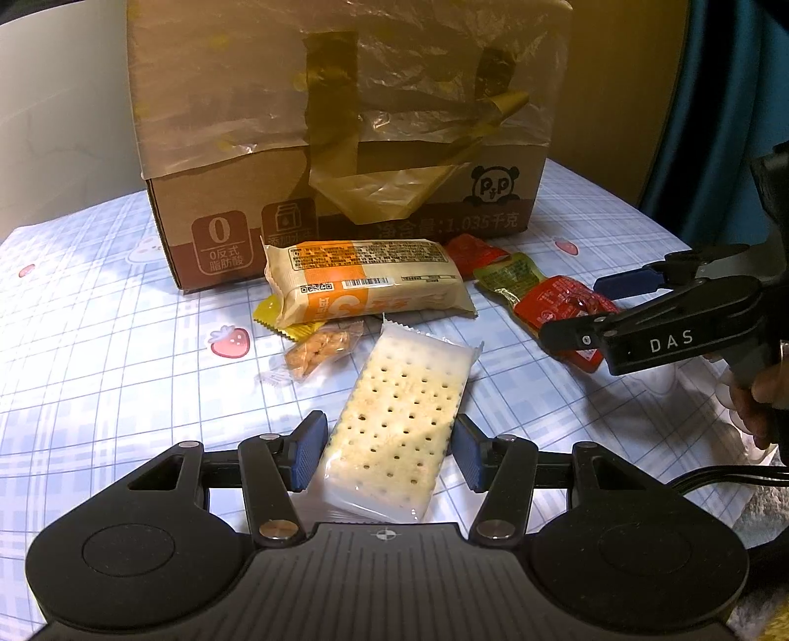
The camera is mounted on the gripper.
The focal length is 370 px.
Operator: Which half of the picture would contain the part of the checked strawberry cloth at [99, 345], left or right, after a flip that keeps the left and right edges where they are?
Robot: left
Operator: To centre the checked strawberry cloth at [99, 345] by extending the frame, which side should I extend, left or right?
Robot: left
